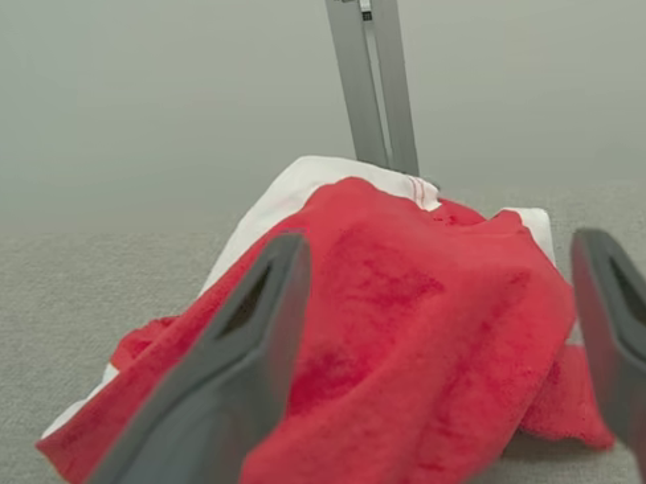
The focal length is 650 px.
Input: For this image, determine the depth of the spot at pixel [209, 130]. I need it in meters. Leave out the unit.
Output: 0.841
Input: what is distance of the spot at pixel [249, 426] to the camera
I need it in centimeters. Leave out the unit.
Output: 8.7
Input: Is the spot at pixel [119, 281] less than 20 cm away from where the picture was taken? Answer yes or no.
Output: no
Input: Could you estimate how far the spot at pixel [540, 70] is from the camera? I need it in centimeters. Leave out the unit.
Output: 69.3
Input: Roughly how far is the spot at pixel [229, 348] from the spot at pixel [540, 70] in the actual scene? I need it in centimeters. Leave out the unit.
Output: 68.8
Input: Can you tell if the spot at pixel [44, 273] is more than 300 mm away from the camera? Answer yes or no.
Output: yes
